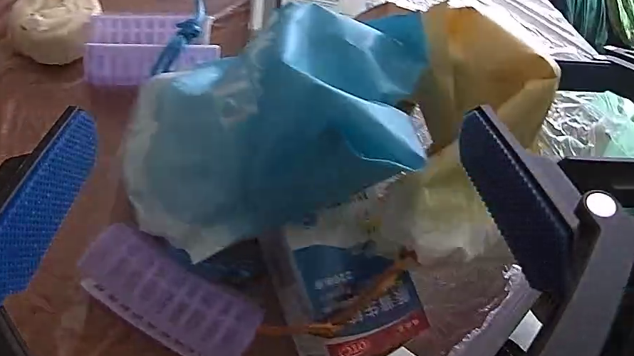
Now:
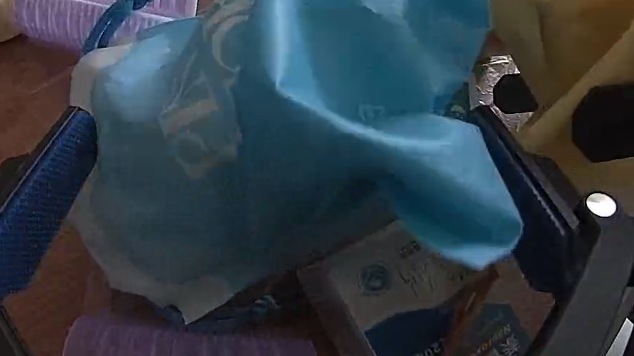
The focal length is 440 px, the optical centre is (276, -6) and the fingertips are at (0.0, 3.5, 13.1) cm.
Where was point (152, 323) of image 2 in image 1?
[162, 251]
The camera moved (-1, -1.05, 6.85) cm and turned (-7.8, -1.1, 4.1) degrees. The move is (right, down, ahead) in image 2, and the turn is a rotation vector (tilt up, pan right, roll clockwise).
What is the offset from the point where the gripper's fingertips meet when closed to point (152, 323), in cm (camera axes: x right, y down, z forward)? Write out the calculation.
Match in image 1: (162, 251)
Lens distortion: too large to triangulate
Estimated depth ~ 11.3 cm
Right of the camera ~ -4.2 cm
Down from the camera ~ 11.1 cm
From the fingertips = (right, down, depth) - fingertips = (-4.2, 11.1, 11.3) - (0.0, 3.5, 13.1) = (-4.2, 7.6, -1.8) cm
Is that point where the fingertips would close? no
